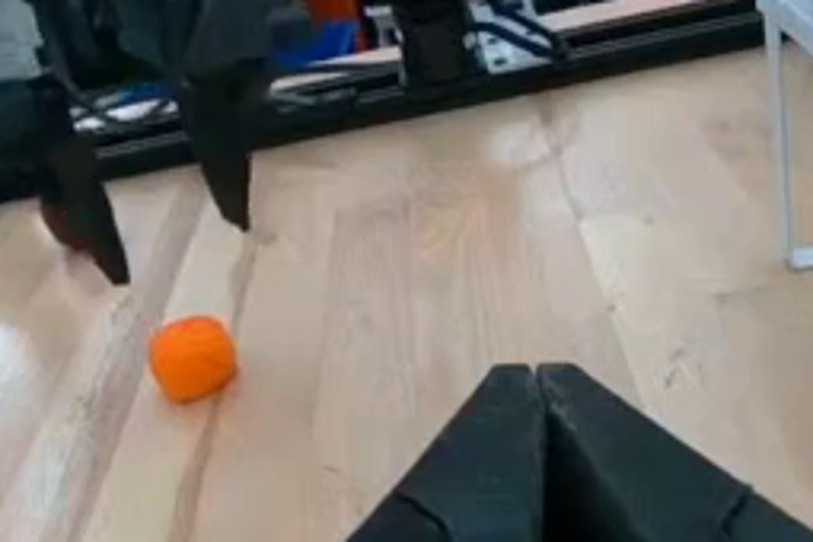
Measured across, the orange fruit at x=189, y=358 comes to 4.0 centimetres.
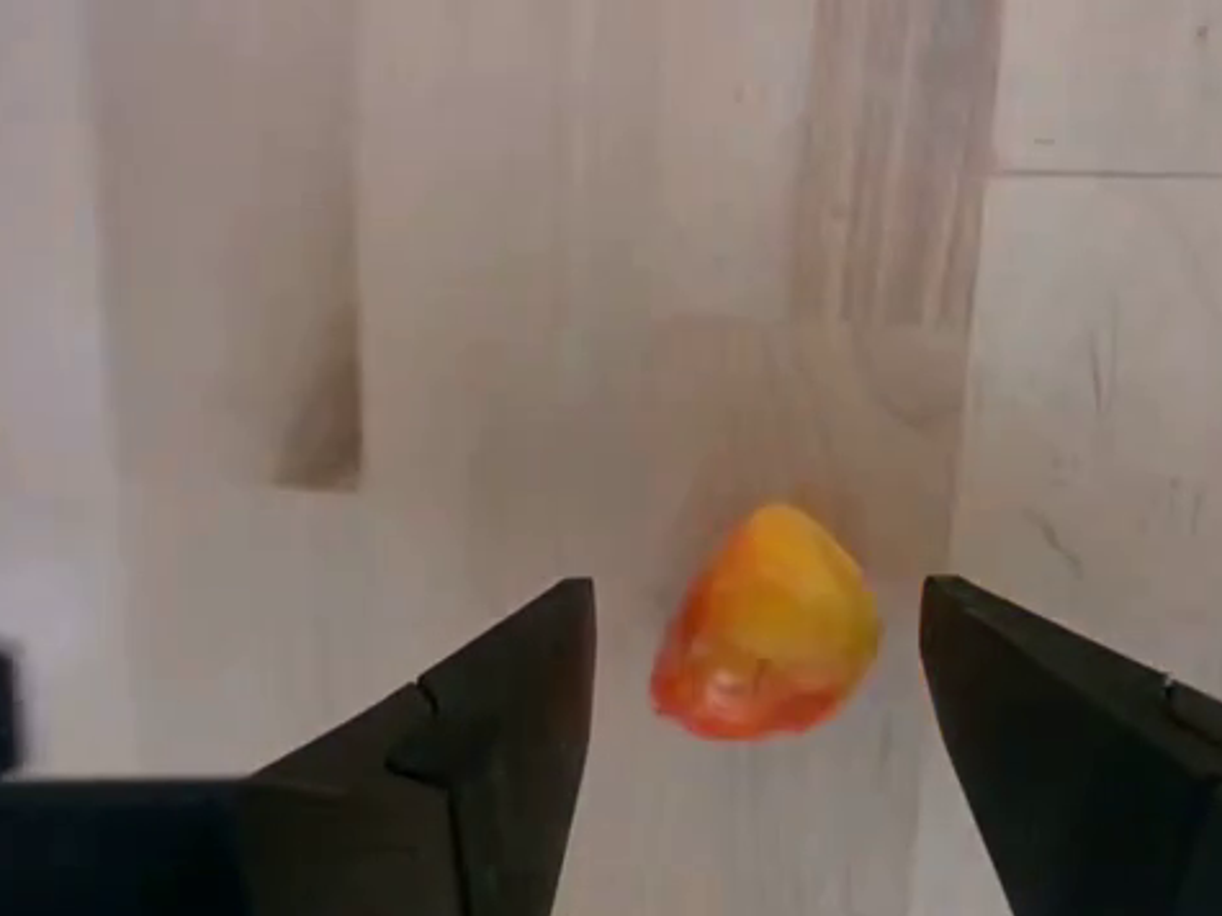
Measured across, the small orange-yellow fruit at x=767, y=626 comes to 2.5 centimetres.
